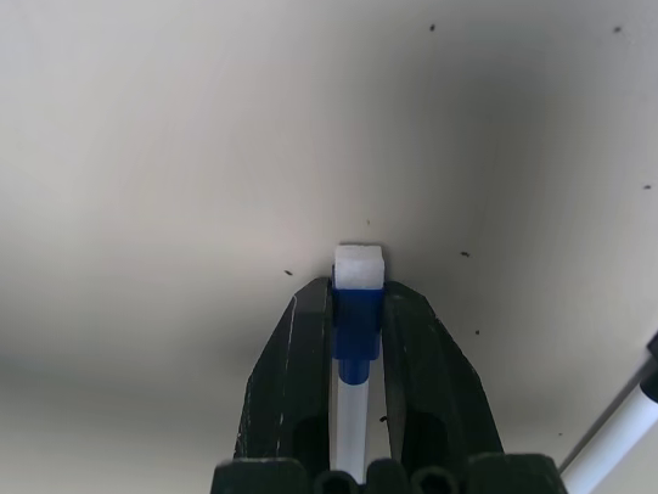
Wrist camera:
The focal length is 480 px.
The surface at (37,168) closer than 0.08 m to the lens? Nope.
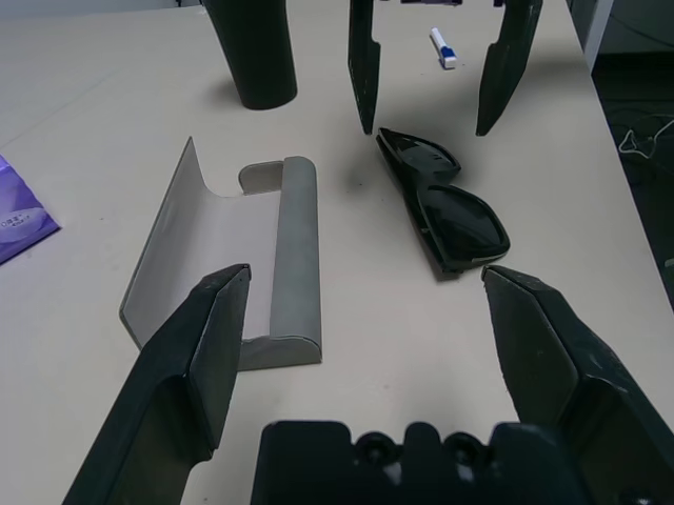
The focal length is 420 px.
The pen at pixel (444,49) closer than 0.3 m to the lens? Nope.
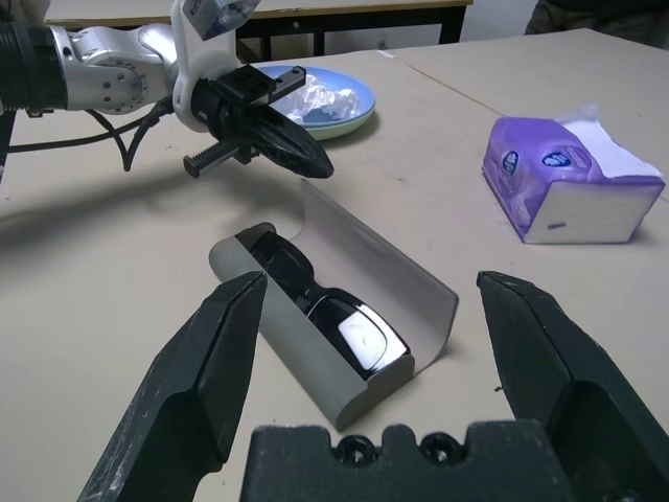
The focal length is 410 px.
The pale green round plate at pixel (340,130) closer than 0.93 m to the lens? Yep.
